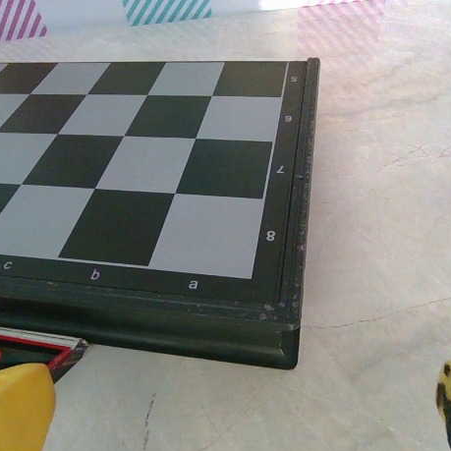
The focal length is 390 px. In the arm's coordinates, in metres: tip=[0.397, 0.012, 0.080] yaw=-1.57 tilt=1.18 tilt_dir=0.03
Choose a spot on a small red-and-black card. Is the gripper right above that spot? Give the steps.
Small red-and-black card: pixel (2, 352)
Spot straight below the gripper: (256, 449)
Offset right in the image ≈ -0.111 m
Offset up in the image ≈ 0.039 m
Image right, in the arm's axes = (cos(yaw), sin(yaw)) = (cos(-1.57), sin(-1.57)) = (0.001, -1.000)
Image up, in the arm's axes = (-sin(yaw), cos(yaw)) = (1.000, 0.001)
Move = offset right * image right + offset up * image up = -0.111 * (0.001, -1.000) + 0.039 * (1.000, 0.001) = (0.039, 0.111) m
Goal = tip + move = (0.397, 0.012) + (0.039, 0.111) = (0.436, 0.123) m
Distance to move = sqrt(0.039^2 + 0.111^2) = 0.118 m
Lined up (within 0.02 m)? 0.118 >= 0.02, so no
